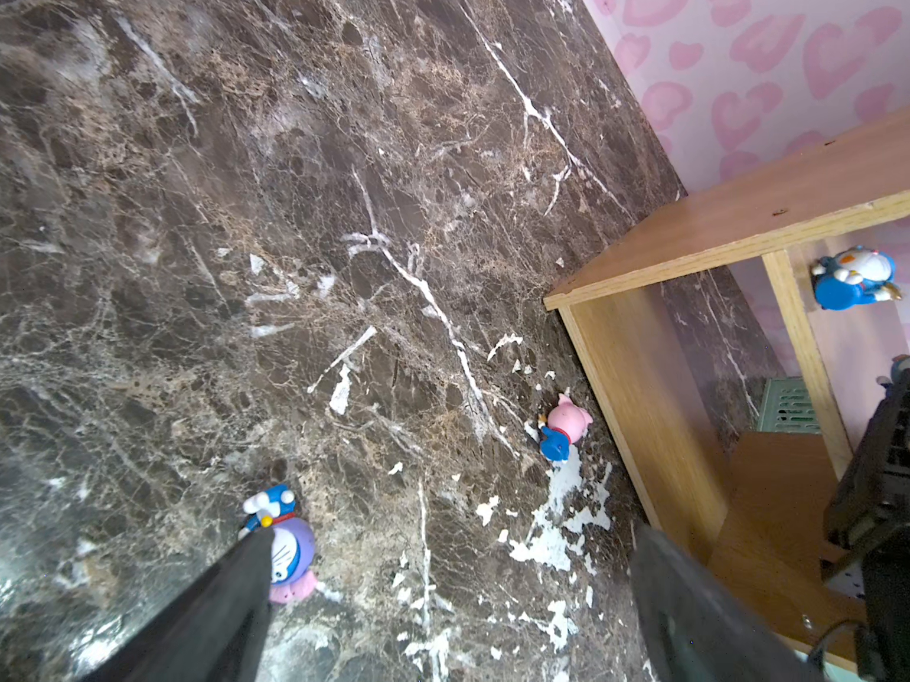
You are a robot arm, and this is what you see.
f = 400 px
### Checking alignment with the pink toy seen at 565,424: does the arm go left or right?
Right

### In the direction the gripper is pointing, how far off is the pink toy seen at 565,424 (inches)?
7in

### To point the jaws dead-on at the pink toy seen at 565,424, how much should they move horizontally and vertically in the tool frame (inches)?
Right by 3in; down by 5in

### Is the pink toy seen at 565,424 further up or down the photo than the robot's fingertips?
Up

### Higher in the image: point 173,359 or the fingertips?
Point 173,359

